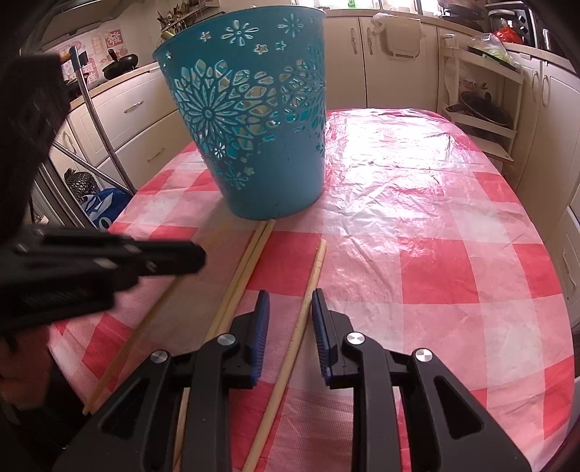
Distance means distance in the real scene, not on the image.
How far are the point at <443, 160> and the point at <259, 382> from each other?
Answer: That's roughly 29.0cm.
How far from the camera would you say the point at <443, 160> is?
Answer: Approximately 21.2cm.
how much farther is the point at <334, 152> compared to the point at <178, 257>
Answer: The gap is 14.0cm.
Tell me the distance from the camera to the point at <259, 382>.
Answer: That's 10.1cm.
